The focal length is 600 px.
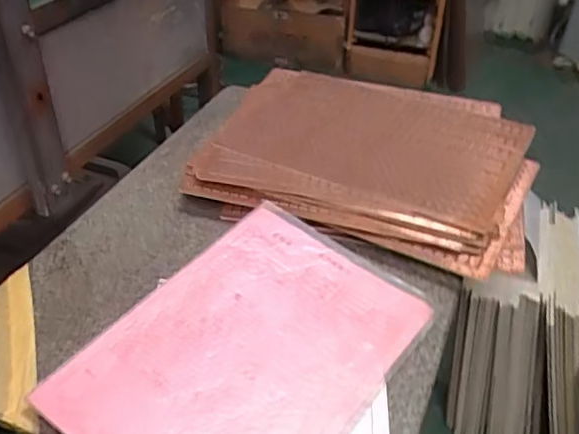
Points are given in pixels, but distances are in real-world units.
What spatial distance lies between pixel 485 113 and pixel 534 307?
0.28 metres

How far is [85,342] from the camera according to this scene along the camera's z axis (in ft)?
1.73

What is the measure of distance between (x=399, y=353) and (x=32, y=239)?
0.62 meters

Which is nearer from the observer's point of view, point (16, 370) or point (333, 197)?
point (16, 370)

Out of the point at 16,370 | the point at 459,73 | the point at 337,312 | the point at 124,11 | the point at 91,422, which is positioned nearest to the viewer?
the point at 91,422

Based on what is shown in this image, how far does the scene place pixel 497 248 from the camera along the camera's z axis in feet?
2.01

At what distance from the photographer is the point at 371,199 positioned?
2.113 feet

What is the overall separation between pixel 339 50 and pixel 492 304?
1425mm

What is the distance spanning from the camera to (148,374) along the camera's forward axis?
19.08 inches

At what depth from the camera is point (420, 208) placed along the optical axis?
0.63 metres

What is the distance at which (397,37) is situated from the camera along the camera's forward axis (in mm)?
1960

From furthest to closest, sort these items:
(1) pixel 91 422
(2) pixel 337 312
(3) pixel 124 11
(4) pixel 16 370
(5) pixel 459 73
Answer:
(5) pixel 459 73
(3) pixel 124 11
(2) pixel 337 312
(4) pixel 16 370
(1) pixel 91 422

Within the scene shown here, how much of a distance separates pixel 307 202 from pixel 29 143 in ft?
0.93

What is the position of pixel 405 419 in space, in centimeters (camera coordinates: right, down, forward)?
(9.2, 16.1, 48.1)

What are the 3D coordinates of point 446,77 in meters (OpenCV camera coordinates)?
(0.583, -0.519, 2.252)

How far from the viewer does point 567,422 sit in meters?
0.96

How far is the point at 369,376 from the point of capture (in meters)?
0.50

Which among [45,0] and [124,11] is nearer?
[45,0]

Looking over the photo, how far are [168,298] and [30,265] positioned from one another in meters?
0.17

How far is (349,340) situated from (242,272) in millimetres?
124

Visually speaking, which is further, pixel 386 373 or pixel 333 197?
pixel 333 197

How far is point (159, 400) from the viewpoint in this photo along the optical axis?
470mm

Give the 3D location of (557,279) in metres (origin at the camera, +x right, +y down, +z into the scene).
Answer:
(0.388, 0.091, 0.883)
